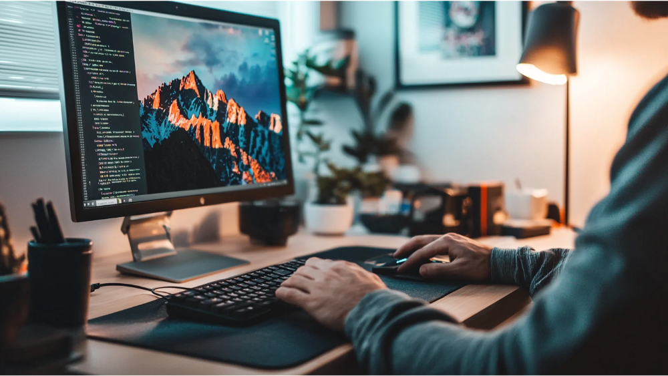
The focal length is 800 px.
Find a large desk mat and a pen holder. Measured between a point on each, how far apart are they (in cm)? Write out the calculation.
Large desk mat: pixel (256, 338), depth ≈ 103.5 cm
Pen holder: pixel (60, 282), depth ≈ 106.7 cm
Offset in the image plane ≈ 27.2 cm
Depth offset = 106.7 - 103.5 = 3.2 cm
Distance = √(offset in the image plane² + depth offset²) = √(27.2² + 3.2²) = 27.4 cm
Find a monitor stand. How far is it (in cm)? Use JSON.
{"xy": [164, 253], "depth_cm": 151.3}
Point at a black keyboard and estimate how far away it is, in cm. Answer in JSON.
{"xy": [235, 297], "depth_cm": 113.6}
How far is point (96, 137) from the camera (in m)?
1.261
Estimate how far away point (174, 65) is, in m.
1.394
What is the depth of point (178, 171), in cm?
139.2
